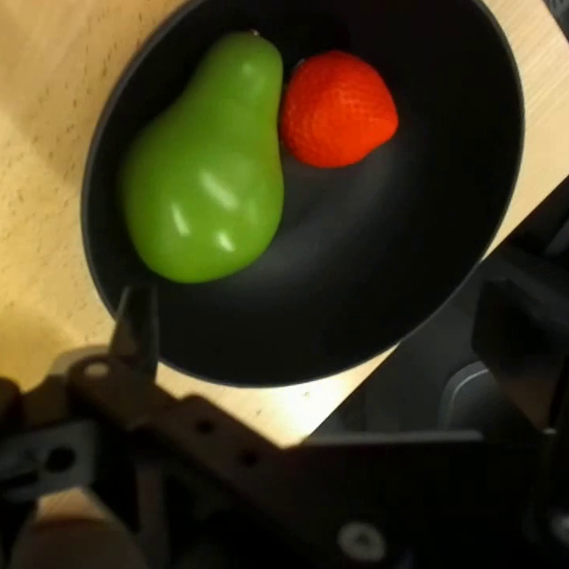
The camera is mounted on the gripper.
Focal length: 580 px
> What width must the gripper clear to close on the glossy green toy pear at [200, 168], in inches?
2.2 inches
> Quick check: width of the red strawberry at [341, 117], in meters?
0.043 meters
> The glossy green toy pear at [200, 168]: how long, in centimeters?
8.1 centimeters
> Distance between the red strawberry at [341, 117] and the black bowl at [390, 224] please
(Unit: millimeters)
81 millimeters
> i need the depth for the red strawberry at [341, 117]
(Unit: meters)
0.222 meters
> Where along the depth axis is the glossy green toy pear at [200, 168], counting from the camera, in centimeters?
20.3 centimeters
